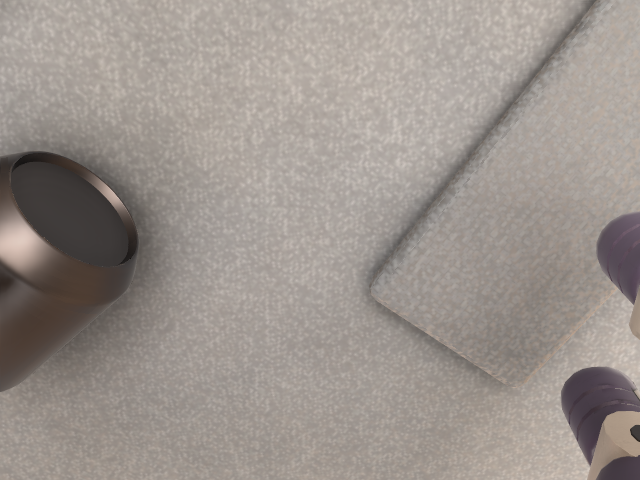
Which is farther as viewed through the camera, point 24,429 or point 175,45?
point 24,429

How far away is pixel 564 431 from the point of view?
0.973 feet

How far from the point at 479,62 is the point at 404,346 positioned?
5.13 inches

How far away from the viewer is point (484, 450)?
0.984 ft

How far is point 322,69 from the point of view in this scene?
0.233 meters

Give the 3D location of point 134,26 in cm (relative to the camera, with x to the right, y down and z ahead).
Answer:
(-7.1, -8.2, 22.6)

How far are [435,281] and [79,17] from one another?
17.6cm

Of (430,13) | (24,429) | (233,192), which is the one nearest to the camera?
(430,13)

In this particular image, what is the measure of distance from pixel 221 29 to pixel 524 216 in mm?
141

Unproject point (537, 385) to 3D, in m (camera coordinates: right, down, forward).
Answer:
(0.105, 0.071, 0.287)

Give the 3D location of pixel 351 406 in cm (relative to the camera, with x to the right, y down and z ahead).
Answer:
(1.5, 8.1, 28.9)

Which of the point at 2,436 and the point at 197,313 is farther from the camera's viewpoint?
the point at 2,436

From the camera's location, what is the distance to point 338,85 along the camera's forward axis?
0.235 metres

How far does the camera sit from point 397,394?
287 mm

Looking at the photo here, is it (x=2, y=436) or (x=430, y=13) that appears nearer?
(x=430, y=13)

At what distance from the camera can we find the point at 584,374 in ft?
0.692

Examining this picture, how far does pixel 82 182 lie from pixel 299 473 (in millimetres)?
180

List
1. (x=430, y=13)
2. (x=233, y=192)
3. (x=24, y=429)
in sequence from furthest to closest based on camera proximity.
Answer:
(x=24, y=429), (x=233, y=192), (x=430, y=13)

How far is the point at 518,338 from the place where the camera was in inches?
10.29

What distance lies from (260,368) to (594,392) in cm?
14.6

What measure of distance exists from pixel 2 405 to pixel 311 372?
0.150 metres

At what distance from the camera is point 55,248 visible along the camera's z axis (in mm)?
188

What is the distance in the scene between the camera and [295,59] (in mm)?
232
